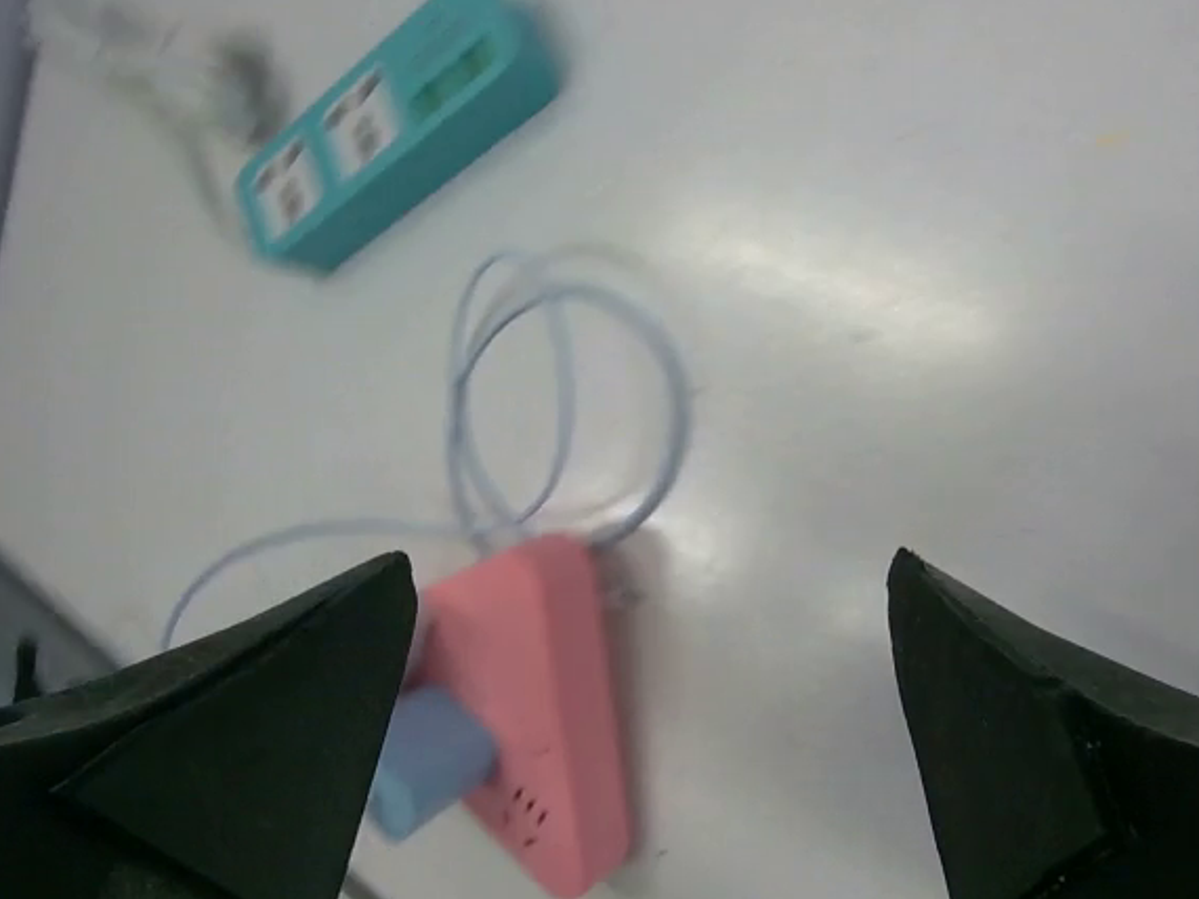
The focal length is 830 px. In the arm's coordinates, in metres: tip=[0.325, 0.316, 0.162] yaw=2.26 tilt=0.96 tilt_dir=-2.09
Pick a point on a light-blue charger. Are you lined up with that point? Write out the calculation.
Light-blue charger: at (465, 70)
Spot straight below the gripper: (864, 526)
Error right in the picture ≈ -0.143 m
Error up in the picture ≈ 0.172 m
Picture right, in the arm's axes = (cos(yaw), sin(yaw)) = (cos(2.26), sin(2.26)) = (-0.636, 0.772)
Picture up, in the arm's axes = (-sin(yaw), cos(yaw)) = (-0.772, -0.636)
Move = error right · picture right + error up · picture up = -0.143 · (-0.636, 0.772) + 0.172 · (-0.772, -0.636) = (-0.042, -0.220) m
Target = tip + move = (0.325, 0.316) + (-0.042, -0.220) = (0.283, 0.096) m
Distance to move = √((-0.042)² + (-0.220)²) = 0.224 m
Lined up (within 0.02 m)? 0.224 ≥ 0.02, so no
